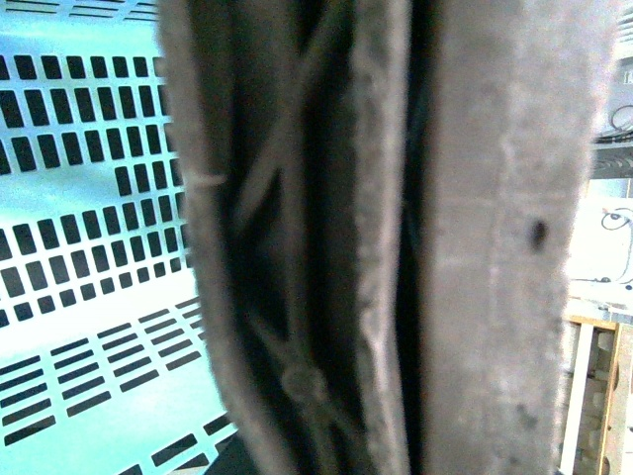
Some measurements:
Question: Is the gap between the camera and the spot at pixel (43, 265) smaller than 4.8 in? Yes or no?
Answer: no

